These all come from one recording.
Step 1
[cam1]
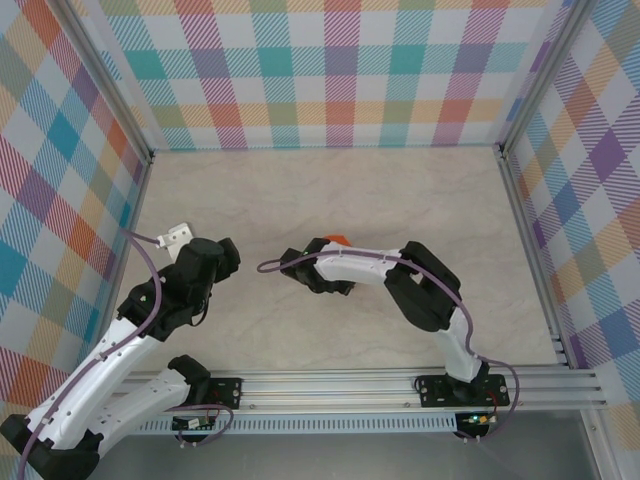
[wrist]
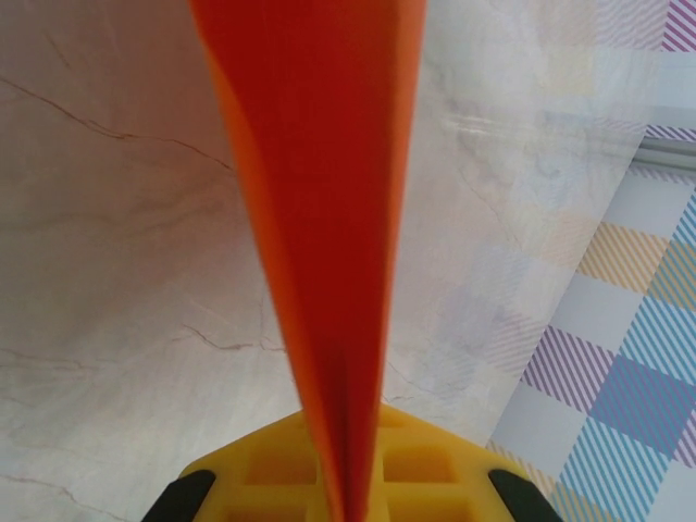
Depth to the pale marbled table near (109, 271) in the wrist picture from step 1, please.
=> About 99 mm from the camera.
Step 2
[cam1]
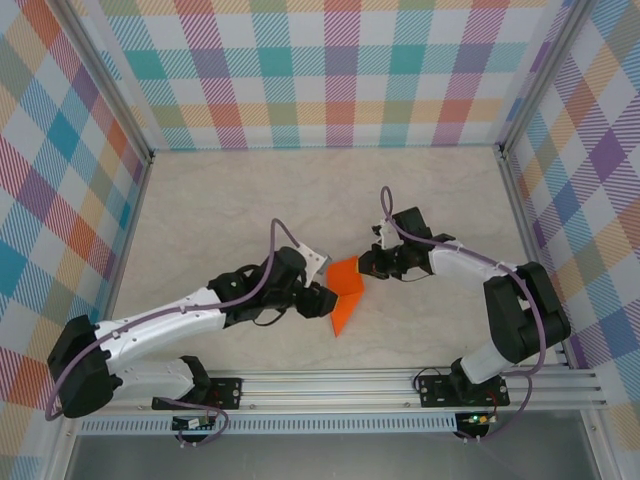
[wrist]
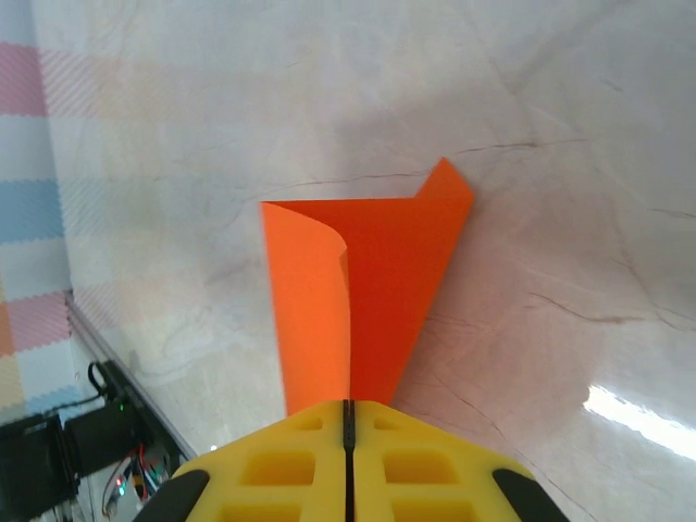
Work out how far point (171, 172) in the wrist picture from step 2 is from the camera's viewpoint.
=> Looks like 304 mm.
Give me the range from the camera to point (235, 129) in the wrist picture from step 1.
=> I'd say 102 mm.
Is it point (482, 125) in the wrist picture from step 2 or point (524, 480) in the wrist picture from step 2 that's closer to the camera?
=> The closer one is point (524, 480) in the wrist picture from step 2.
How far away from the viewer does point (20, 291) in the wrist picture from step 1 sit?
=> Maybe 87 mm.
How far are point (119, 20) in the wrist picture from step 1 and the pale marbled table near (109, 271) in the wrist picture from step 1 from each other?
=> Around 53 mm.
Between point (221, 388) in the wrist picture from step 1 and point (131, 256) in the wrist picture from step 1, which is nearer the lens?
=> Point (131, 256) in the wrist picture from step 1 is closer to the camera.
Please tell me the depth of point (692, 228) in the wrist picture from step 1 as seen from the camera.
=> Close to 571 mm.
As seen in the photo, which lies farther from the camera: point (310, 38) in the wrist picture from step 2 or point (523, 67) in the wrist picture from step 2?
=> Point (310, 38) in the wrist picture from step 2.
